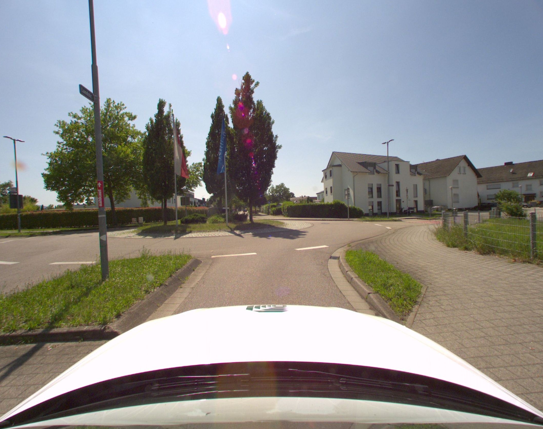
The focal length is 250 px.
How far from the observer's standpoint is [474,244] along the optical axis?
717cm

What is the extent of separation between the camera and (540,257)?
18.3 feet

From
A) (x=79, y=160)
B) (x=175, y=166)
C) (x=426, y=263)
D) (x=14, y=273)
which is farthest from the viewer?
(x=79, y=160)

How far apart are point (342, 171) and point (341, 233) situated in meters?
30.2

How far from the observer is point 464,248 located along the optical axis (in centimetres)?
776

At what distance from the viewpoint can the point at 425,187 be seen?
45.1 metres

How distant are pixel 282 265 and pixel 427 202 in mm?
52510

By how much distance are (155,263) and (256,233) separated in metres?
8.81

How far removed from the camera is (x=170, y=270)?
5.47m

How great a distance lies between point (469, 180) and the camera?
167 ft

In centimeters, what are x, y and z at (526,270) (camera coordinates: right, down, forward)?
(511, 110, 518)

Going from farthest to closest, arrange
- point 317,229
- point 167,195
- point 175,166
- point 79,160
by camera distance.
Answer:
point 79,160 > point 167,195 > point 175,166 > point 317,229

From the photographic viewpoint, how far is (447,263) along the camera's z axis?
610 cm

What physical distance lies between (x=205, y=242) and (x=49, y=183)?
78.6 ft

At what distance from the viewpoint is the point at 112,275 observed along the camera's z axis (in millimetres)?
4890

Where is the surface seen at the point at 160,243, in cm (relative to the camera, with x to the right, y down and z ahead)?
(-524, 135, 1154)

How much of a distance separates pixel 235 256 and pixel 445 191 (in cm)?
5368

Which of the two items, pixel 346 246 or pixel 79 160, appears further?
pixel 79 160

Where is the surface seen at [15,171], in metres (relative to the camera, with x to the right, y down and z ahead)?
(-21.98, -3.62, 20.45)

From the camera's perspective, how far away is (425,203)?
45.1 metres

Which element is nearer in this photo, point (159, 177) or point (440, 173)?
point (159, 177)

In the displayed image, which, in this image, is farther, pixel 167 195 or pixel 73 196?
pixel 73 196

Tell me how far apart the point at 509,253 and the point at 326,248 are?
4.98 m
